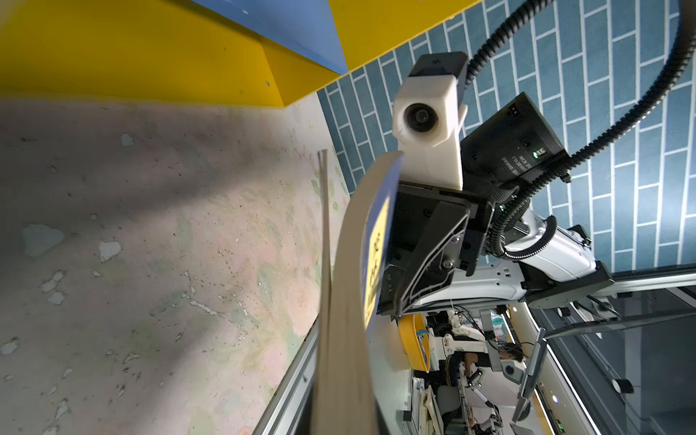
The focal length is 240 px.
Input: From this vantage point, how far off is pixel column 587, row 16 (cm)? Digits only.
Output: 50.3
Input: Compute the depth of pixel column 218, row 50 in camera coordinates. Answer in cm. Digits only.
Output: 33.3
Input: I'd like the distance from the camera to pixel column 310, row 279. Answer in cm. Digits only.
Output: 44.3
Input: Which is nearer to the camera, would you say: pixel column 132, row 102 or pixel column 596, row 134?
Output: pixel column 132, row 102
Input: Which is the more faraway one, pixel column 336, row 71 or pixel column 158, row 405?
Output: pixel column 336, row 71
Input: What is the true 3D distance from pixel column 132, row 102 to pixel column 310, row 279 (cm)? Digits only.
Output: 31.9
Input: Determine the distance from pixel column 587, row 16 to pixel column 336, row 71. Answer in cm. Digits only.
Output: 55.7
